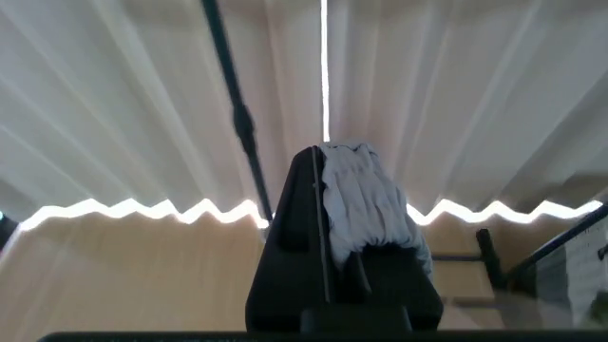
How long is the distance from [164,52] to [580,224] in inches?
53.00

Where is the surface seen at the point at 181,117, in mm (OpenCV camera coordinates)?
(-360, -160, 933)

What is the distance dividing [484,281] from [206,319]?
1.045 meters

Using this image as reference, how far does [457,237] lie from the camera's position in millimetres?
1242

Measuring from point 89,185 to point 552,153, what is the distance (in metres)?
1.610

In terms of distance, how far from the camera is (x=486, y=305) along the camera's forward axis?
3.577 feet

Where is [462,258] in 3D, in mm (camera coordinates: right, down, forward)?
(628, 347, 1191)

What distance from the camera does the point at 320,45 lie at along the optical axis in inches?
27.66

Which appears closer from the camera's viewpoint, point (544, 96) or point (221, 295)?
point (544, 96)

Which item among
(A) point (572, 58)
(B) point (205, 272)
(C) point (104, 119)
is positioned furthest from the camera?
(B) point (205, 272)

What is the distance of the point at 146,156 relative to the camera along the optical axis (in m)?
1.093

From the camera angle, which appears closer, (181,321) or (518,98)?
(518,98)

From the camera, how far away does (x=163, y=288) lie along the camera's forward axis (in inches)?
48.18

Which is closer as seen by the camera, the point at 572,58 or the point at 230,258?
the point at 572,58

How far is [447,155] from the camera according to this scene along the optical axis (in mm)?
939

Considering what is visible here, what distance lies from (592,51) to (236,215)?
124.4cm

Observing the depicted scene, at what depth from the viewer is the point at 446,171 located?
0.999 meters

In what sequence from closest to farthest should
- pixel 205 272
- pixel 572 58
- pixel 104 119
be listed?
1. pixel 572 58
2. pixel 104 119
3. pixel 205 272

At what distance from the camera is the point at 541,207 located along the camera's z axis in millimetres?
1060

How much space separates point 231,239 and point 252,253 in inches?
4.49

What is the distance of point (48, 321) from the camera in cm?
117.5

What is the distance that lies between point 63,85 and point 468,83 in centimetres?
104.9

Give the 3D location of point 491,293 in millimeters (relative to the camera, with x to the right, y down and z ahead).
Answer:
(695, 449, 1109)
